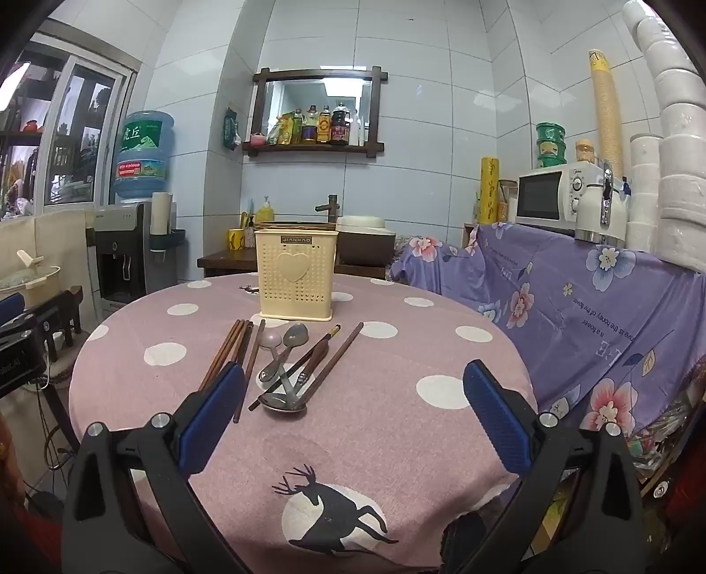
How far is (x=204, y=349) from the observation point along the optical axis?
13.44 inches

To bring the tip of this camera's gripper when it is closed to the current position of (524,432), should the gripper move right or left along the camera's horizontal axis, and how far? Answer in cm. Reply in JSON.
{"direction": "right", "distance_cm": 4.9}

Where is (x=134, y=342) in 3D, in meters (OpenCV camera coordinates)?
(-0.344, 0.090, 0.318)

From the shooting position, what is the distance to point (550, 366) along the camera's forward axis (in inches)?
21.83

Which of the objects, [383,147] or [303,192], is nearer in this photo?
[383,147]

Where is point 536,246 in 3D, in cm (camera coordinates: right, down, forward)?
(62.6, -13.2, 76.9)

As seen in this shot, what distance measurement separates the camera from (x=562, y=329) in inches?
21.90

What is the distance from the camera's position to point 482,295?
41.26 inches

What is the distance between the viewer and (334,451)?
0.199 metres

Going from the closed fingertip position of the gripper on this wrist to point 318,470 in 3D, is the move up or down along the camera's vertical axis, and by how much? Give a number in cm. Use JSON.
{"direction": "down", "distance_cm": 10.9}

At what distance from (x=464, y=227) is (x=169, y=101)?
1.764m

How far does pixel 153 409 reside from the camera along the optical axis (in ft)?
0.663

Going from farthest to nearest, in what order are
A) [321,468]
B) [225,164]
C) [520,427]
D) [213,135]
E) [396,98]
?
1. [396,98]
2. [225,164]
3. [213,135]
4. [321,468]
5. [520,427]

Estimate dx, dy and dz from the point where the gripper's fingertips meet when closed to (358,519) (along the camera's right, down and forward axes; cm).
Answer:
(0.2, 12.1, 0.3)

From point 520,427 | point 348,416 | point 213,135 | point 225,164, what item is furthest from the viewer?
point 225,164

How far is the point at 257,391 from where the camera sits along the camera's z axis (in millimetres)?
271

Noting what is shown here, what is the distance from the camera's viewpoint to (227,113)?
1.038 meters

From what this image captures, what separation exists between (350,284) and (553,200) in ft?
2.689

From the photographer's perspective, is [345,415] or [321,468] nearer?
[321,468]

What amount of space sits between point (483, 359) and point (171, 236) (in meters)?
1.117

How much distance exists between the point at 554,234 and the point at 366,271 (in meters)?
0.698

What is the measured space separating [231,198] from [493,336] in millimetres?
1375

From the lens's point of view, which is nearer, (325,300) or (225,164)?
(325,300)

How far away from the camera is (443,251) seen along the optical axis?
1.011 m

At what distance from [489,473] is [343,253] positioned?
3.050 ft

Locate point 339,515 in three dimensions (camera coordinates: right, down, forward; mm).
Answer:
(-9, 156, 134)

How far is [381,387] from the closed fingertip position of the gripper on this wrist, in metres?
0.193
